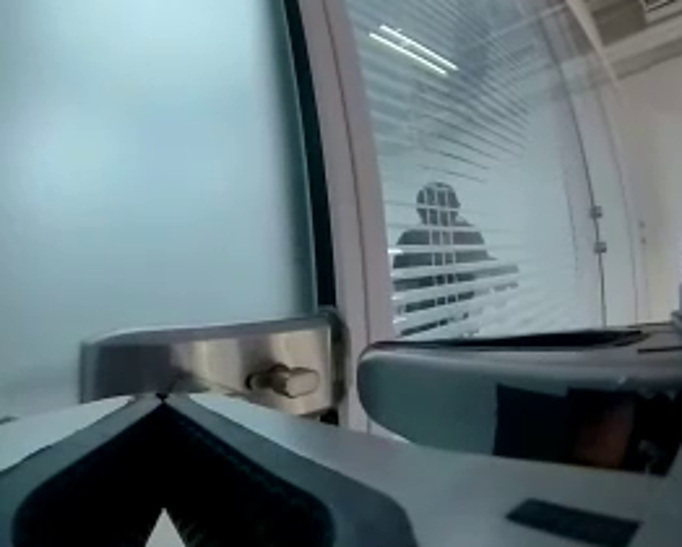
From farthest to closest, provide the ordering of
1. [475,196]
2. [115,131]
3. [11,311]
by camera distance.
[475,196]
[115,131]
[11,311]

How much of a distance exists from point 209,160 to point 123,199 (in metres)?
0.07

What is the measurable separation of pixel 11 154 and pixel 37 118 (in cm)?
2.8

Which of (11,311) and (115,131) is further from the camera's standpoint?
(115,131)

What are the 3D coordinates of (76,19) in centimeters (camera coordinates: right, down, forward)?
(-15.3, -16.2, 17.4)

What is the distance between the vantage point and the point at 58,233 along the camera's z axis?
0.17 meters

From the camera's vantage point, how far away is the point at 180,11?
23.5 centimetres

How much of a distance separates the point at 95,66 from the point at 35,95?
46mm

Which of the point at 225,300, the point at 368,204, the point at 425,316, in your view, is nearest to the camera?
the point at 225,300

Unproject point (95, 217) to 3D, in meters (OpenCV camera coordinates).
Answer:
(-0.133, -0.029, 0.187)

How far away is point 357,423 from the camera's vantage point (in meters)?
0.31

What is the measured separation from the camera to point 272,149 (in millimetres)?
292

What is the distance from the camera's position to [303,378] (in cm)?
27.2

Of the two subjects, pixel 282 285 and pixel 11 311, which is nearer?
pixel 11 311

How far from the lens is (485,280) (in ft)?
1.87

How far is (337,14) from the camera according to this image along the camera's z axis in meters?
0.33

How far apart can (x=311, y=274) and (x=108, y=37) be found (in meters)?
0.23

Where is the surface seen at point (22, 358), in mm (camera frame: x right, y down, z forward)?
(-154, 52, 156)

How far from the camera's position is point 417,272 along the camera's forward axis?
439 millimetres

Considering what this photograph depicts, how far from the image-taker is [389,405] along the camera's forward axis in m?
0.15

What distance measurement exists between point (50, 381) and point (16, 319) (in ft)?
0.13

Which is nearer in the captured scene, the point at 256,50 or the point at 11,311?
the point at 11,311

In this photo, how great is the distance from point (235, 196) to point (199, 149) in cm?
4.2
